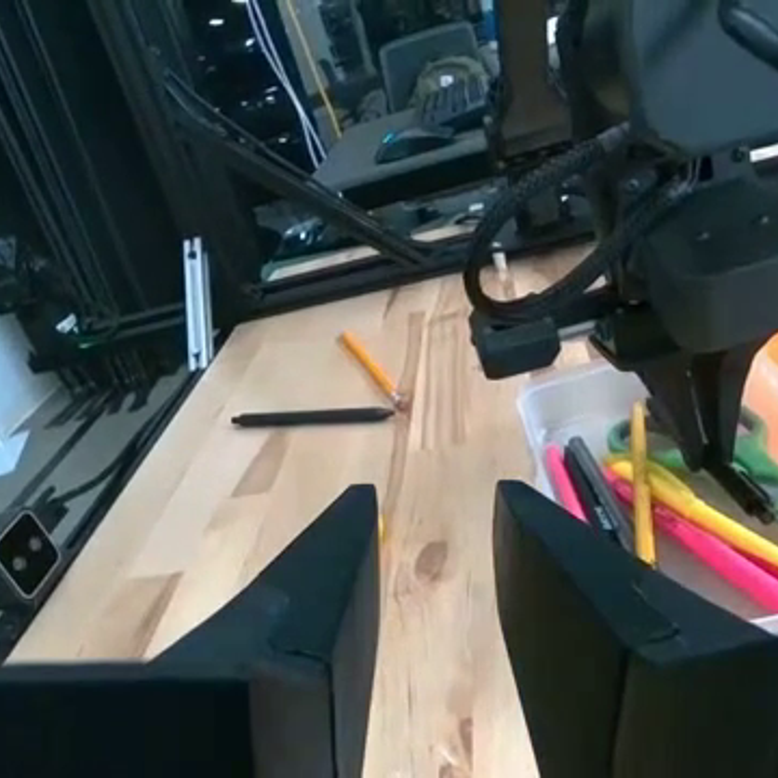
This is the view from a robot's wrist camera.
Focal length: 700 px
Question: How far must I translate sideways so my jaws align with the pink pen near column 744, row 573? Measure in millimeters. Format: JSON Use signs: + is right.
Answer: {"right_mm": 144}

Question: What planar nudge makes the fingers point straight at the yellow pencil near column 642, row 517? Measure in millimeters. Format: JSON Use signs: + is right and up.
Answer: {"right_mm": 117, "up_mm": -114}

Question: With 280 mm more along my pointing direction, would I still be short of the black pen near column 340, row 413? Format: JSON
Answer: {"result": true}

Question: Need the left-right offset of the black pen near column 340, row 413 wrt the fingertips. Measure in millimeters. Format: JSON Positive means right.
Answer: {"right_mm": -33}

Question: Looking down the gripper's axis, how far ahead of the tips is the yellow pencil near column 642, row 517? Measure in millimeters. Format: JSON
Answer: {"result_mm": 189}

